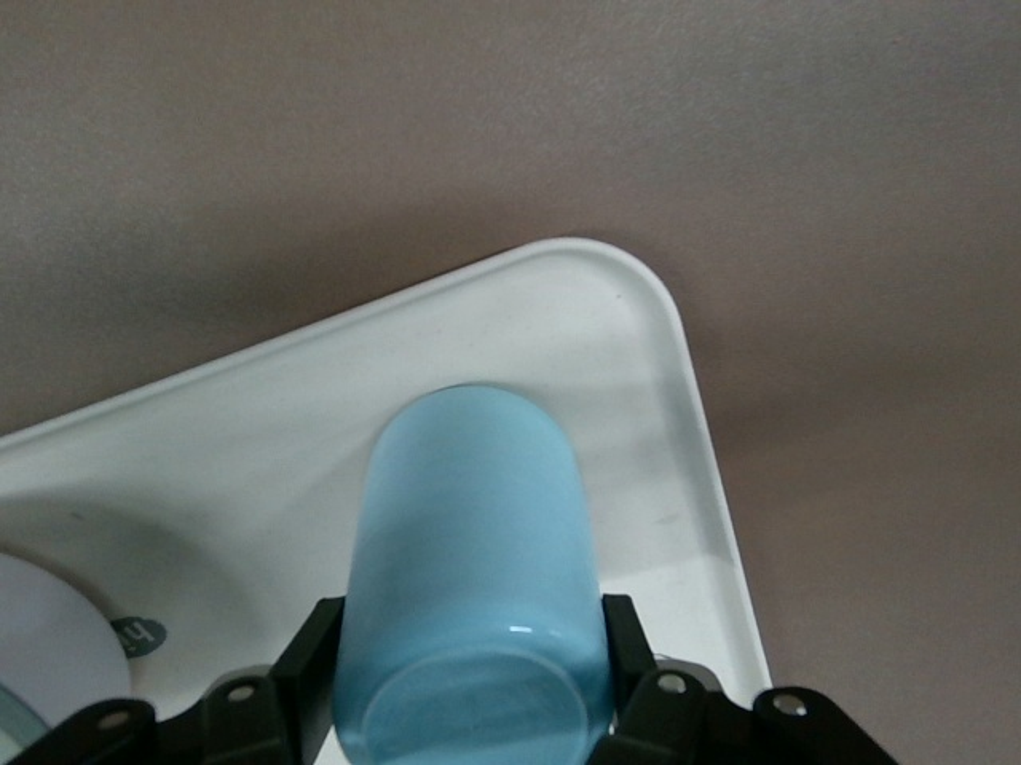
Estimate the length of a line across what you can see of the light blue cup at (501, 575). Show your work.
True size ~ 5.5 cm
Edges: (351, 575), (595, 575)
Size in pixels = 595 - 351 = 244 px
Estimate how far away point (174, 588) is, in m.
0.203
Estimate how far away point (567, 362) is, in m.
0.188
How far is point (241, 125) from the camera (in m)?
0.160
